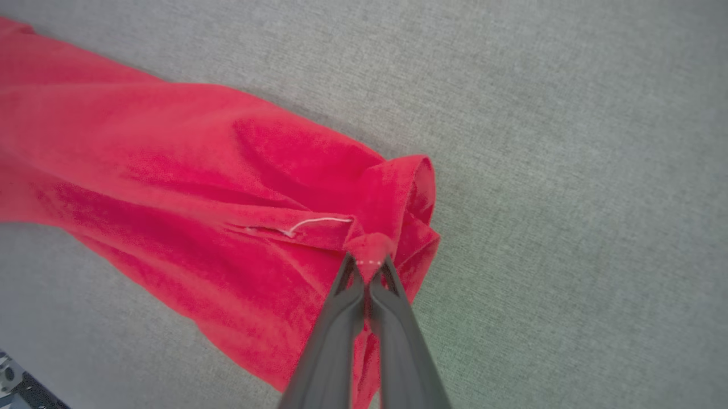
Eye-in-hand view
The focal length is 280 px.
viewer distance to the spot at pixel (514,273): 5.7 inches
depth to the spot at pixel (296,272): 5.8 inches
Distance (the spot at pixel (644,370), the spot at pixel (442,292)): 4.2 inches
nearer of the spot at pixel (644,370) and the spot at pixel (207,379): the spot at pixel (644,370)
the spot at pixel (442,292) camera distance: 5.8 inches
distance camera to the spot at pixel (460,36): 6.3 inches
